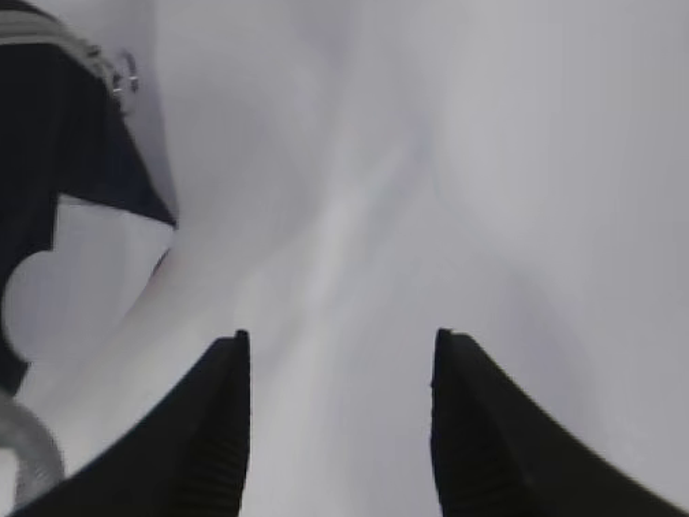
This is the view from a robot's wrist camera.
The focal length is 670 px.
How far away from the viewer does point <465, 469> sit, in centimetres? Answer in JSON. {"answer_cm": 9.9}
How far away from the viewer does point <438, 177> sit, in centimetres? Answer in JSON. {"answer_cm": 37.7}
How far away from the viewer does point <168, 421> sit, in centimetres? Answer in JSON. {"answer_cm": 8.8}
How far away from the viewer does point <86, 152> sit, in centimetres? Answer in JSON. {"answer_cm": 25.2}
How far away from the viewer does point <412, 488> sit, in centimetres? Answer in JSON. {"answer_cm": 36.1}
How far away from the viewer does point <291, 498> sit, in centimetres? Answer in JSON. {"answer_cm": 35.7}
